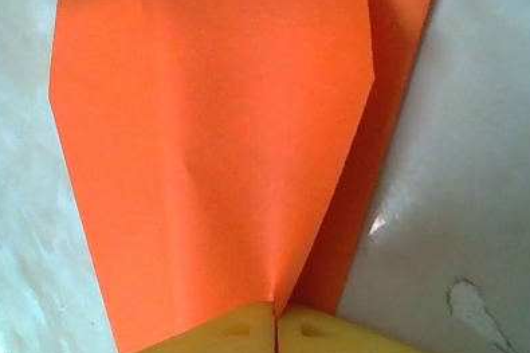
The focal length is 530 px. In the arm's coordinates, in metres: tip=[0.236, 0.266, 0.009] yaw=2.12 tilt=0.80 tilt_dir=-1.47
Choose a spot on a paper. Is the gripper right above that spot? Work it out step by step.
Paper: at (218, 70)
Where the gripper would land: (282, 325)
Error right in the picture ≈ -0.010 m
Error up in the picture ≈ 0.045 m
Picture right, in the arm's axes = (cos(yaw), sin(yaw)) = (cos(2.12), sin(2.12)) = (-0.522, 0.853)
Picture up, in the arm's axes = (-sin(yaw), cos(yaw)) = (-0.853, -0.522)
Move = error right × picture right + error up × picture up = -0.010 × (-0.522, 0.853) + 0.045 × (-0.853, -0.522) = (-0.033, -0.032) m
New position = tip + move = (0.236, 0.266) + (-0.033, -0.032) = (0.203, 0.234) m
Distance to move = √((-0.033)² + (-0.032)²) = 0.046 m
Lined up (within 0.02 m)? 0.046 ≥ 0.02, so no
